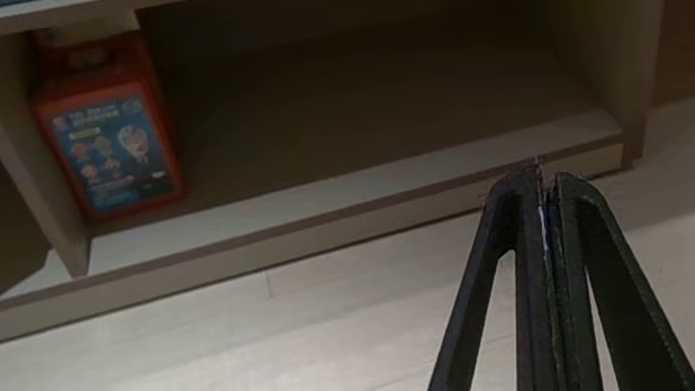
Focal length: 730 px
[request] how far past the shoe shelf at column 343, row 182 is point column 279, row 74, depth-wise
[reply] 239mm
[request] how far past the red box at column 109, row 134 is point column 326, row 33, depth-wise
[reply] 385mm
[request] how far past point column 82, row 18 is point column 89, row 332, depth-wise
[reply] 222mm
[request] Give me the depth of point column 370, row 172.
[reply] 1093mm
[request] Guess how far point column 312, row 162 is from the lens.
[reply] 1129mm
[request] Camera-to-point column 245, row 227 range?
[reply] 1045mm
